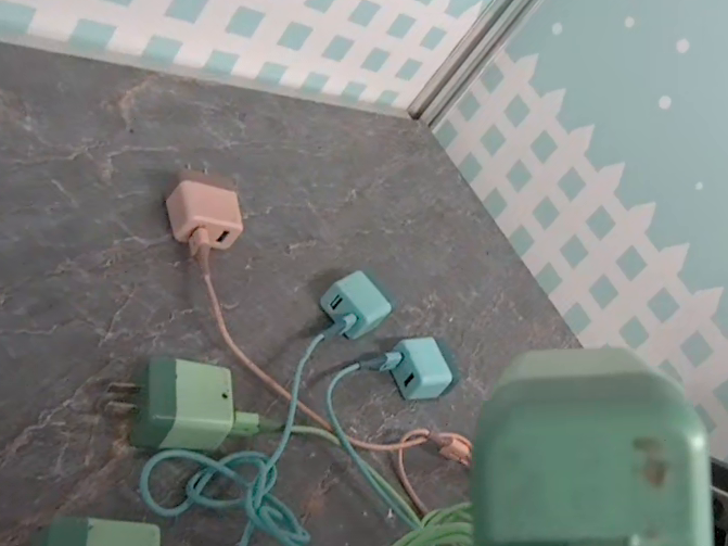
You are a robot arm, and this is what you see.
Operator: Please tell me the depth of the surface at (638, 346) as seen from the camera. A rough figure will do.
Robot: Roughly 82 cm
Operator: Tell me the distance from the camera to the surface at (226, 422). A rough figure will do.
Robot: Roughly 46 cm
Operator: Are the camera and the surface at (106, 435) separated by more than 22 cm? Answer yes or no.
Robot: Yes
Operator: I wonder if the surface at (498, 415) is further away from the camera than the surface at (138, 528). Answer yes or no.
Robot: No
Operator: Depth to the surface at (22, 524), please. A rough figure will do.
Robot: Roughly 40 cm
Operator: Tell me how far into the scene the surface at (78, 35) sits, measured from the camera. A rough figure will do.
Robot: Roughly 68 cm
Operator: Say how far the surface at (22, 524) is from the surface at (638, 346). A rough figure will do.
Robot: Roughly 62 cm
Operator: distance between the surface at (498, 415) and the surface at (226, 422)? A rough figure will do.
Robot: Roughly 39 cm
